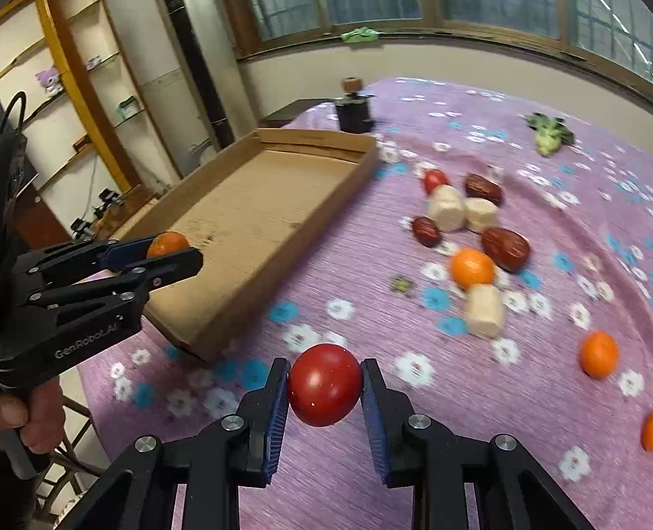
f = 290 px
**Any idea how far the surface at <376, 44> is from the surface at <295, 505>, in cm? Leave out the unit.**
164.6

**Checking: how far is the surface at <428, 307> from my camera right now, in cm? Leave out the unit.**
20.4

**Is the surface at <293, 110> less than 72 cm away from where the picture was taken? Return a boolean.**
False

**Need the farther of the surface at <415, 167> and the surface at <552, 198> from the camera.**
surface at <415, 167>

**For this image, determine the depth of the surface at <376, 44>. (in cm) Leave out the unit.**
115.8

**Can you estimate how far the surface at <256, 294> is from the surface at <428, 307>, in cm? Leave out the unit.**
13.1

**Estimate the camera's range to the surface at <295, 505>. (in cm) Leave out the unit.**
12.5

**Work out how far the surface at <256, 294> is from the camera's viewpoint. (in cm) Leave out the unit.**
22.3

